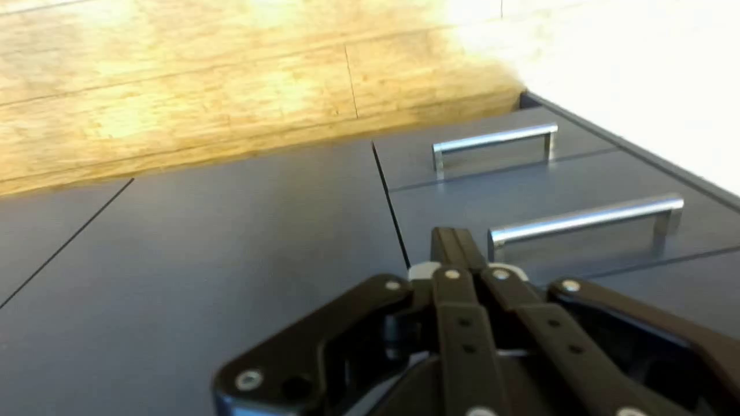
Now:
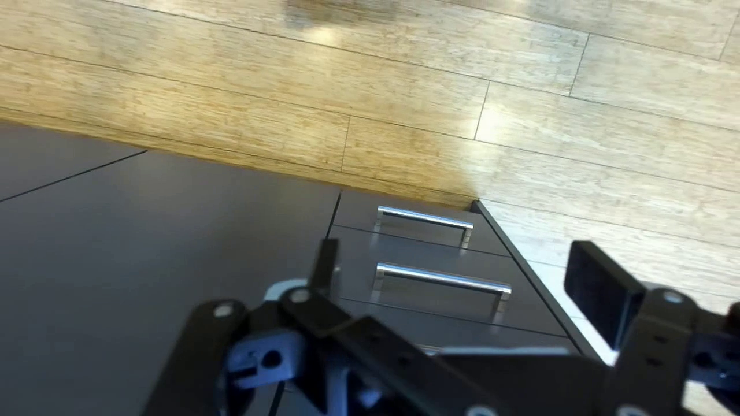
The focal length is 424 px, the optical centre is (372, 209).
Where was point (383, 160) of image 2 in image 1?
[401, 85]
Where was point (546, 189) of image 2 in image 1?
[604, 46]
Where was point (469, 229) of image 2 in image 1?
[553, 132]
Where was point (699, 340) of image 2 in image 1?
on the gripper
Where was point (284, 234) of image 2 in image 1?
[340, 230]
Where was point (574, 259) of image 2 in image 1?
on the gripper
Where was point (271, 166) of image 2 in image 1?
[276, 140]
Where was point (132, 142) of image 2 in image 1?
[114, 173]
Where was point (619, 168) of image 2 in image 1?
out of view
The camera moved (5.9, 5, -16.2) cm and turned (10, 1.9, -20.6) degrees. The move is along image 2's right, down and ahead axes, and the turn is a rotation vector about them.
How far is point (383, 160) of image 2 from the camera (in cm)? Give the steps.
Match in image 1: (401, 85)
Lens distortion: small
Corrected for the turn = (401, 85) rotated by (-10, -1.9, 20.6) degrees = (414, 176)
Parallax in x = 414 - 383 = 31 px
Pixels from centre = 414 - 372 = 42 px
Depth = (focal length * move right - pixels from centre * move ahead) / parallax = (424 * 5.9 - 42 * (-16.2)) / 31 = (2501.6 - (-680.4)) / 31 = 3182 / 31 = 102.6 cm
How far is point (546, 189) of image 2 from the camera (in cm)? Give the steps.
Match in image 1: (604, 46)
Lens distortion: small
Corrected for the turn = (604, 46) rotated by (-10, -1.9, 20.6) degrees = (606, 210)
Parallax in x = 606 - 546 = 60 px
Pixels from centre = 606 - 372 = 234 px
Depth = (focal length * move right - pixels from centre * move ahead) / parallax = (424 * 5.9 - 234 * (-16.2)) / 60 = (2501.6 - (-3790.8)) / 60 = 6292.4 / 60 = 104.9 cm
